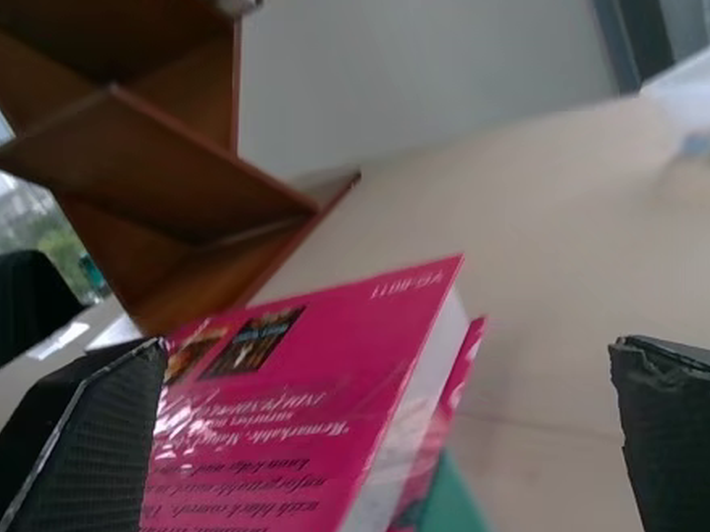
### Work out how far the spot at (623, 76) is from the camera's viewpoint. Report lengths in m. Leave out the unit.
0.765

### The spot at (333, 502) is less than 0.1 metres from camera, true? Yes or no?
no

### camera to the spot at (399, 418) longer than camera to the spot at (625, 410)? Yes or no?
yes

